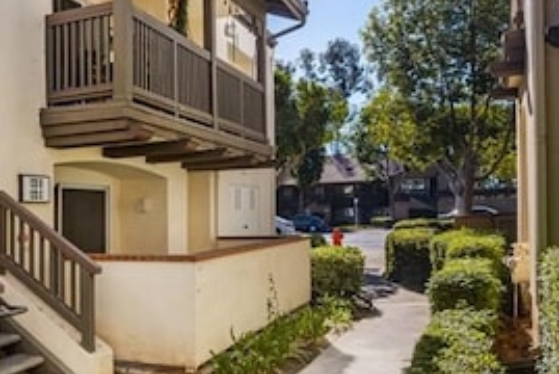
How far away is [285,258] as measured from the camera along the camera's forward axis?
11281mm

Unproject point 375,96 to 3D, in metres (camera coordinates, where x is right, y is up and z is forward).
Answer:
(3.37, 3.42, 24.82)

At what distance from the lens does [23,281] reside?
21.7 feet

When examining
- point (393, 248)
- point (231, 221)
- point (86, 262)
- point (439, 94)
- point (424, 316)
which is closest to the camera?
point (86, 262)

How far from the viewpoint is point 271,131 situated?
15.0 meters

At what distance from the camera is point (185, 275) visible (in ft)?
23.6

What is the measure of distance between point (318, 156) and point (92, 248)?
88.8ft

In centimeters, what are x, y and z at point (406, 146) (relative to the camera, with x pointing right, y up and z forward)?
(426, 142, 2356)

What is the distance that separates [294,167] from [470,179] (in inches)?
442

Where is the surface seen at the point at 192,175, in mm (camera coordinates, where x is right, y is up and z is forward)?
(-1880, 237, 12736)

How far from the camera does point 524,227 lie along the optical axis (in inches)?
501

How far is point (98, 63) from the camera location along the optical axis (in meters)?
7.33

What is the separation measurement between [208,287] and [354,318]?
5.00 m

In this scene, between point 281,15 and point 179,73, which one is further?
point 281,15

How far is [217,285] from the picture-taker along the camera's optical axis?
309 inches

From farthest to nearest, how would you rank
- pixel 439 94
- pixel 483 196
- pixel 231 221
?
pixel 483 196, pixel 439 94, pixel 231 221

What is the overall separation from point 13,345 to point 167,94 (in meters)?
3.88

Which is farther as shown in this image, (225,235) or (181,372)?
(225,235)

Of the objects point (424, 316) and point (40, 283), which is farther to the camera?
point (424, 316)

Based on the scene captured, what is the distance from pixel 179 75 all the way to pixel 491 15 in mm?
15870

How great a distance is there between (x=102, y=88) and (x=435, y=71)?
17.0 m

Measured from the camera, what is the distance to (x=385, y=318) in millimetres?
12037

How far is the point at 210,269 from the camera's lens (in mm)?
7633
